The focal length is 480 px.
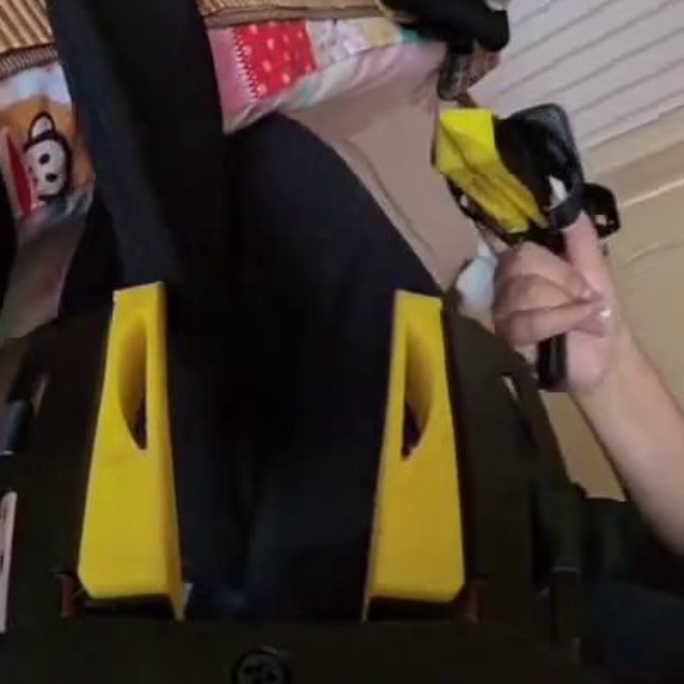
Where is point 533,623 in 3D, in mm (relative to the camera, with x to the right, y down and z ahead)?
(29, 41, 62)

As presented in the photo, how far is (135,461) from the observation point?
75mm

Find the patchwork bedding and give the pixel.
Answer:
[277, 52]

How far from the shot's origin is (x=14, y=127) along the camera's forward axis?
0.565 feet

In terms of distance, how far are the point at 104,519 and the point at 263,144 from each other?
328 mm

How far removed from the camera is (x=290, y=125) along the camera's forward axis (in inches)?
14.24

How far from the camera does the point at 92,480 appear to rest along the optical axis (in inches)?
2.83

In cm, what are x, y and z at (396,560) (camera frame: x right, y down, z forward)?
(0.9, 3.3, 6.9)

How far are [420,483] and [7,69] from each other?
0.241 metres

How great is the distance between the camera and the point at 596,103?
1.829 metres

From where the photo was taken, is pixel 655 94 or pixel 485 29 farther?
pixel 655 94

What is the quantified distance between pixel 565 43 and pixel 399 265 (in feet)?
6.794

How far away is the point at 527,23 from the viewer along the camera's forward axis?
5.737ft

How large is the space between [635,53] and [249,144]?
2077 mm

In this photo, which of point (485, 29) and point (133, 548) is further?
point (485, 29)

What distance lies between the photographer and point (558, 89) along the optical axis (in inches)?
74.14

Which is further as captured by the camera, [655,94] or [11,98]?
[655,94]

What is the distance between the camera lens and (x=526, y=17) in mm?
1736
